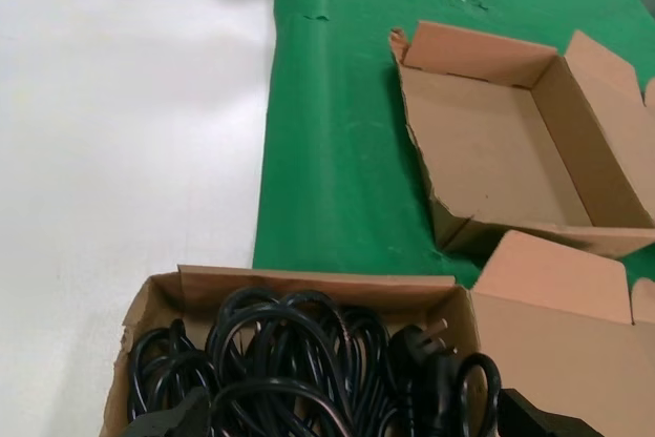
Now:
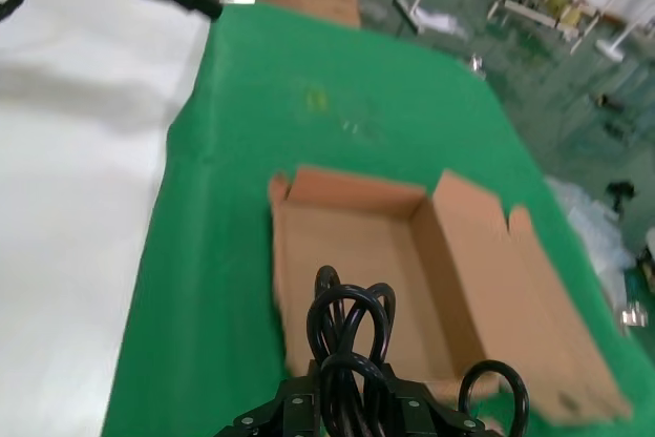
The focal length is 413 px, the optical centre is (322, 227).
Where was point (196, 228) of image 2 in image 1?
[320, 80]
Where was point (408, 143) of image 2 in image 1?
[523, 15]
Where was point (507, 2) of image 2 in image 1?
out of view
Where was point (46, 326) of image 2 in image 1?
[188, 166]
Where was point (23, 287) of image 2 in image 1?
[161, 132]
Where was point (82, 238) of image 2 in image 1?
[207, 93]
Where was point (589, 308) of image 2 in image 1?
out of view
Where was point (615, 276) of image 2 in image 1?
out of view
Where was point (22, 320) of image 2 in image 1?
[166, 160]
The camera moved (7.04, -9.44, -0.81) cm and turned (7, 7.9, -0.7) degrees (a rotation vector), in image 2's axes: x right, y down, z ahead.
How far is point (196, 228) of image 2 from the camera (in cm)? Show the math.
In image 1: (320, 80)
Lens distortion: small
With the camera's turn undone = (320, 80) rotated by (-7, -7.9, 0.7) degrees = (265, 133)
Disparity in y = 133 - 228 = -95 px
Pixels from centre = 133 - 227 = -94 px
Depth = (focal length · move down - pixels from centre · move ahead) / disparity = (413 · (-9.44) - (-94) · (-0.81)) / (-95) = (-3898.72 - 76.14) / (-95) = -3974.86 / (-95) = 41.8 cm
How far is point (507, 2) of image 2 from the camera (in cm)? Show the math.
In image 1: out of view, so can't triangulate
Depth by eye ≈ 425.3 cm
